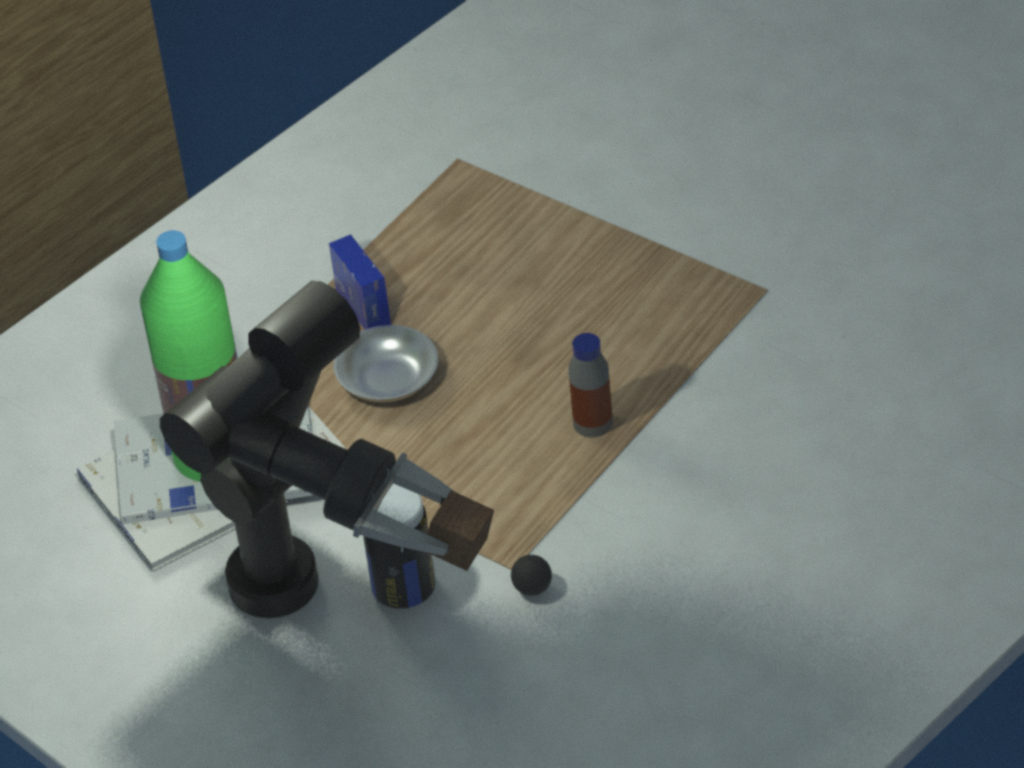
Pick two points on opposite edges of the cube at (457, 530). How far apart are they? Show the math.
Actual size ≈ 6.3 cm
Endpoints: (444, 560), (472, 500)
Size in pixels = √((472 - 444)² + (560 - 500)²) = 66 px
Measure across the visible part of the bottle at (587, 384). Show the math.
Actual size ≈ 4.1 cm
Endpoints: (570, 386), (609, 383)
Size in pixels = √((609 - 570)² + (386 - 383)²) = 39 px
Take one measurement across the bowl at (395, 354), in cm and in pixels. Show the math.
Actual size ≈ 10.4 cm
Endpoints: (356, 396), (418, 331)
Size in pixels = √((418 - 356)² + (396 - 331)²) = 90 px
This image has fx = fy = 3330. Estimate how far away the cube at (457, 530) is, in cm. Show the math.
Distance = focal length · actual size / size in pixels = 3330 · 6.3 / 66 = 317.9 cm
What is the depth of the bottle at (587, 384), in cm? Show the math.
Distance = focal length · actual size / size in pixels = 3330 · 4.1 / 39 = 350.1 cm
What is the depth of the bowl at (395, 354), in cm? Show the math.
Distance = focal length · actual size / size in pixels = 3330 · 10.4 / 90 = 384.8 cm
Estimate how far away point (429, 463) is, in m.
3.57
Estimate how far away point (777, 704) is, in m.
3.31
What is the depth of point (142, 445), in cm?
359.1
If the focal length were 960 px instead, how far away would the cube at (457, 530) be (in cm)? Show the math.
Distance = focal length · actual size / size in pixels = 960 · 6.3 / 66 = 91.6 cm
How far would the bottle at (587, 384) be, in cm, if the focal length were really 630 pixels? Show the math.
Distance = focal length · actual size / size in pixels = 630 · 4.1 / 39 = 66.2 cm
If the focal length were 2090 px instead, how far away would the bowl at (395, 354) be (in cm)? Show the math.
Distance = focal length · actual size / size in pixels = 2090 · 10.4 / 90 = 241.5 cm
